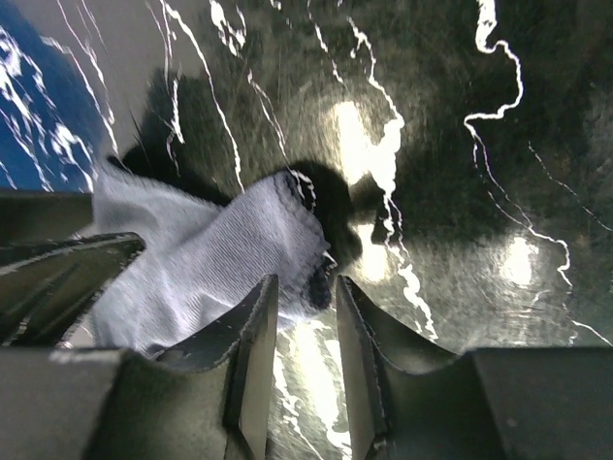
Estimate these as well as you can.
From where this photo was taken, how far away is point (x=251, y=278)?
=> 16.2 centimetres
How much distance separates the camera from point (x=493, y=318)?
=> 15.1 centimetres
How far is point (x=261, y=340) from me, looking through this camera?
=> 9.8 centimetres
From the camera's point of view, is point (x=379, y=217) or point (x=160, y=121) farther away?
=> point (x=160, y=121)
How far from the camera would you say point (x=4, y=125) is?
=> 24.5 centimetres
